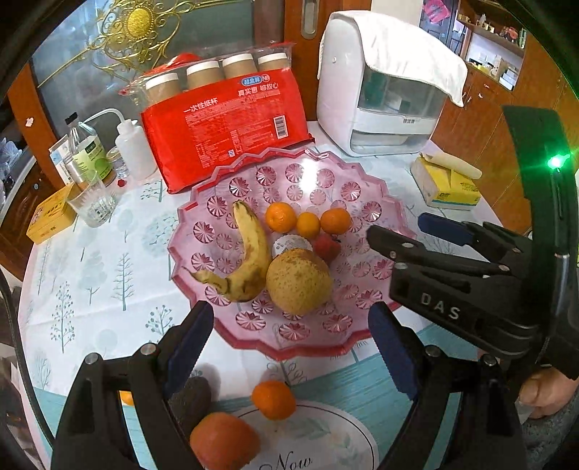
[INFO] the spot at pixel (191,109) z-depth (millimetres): 261
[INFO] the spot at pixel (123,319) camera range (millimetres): 227
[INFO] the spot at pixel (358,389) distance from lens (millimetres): 200
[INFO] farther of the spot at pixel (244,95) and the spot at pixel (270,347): spot at pixel (244,95)
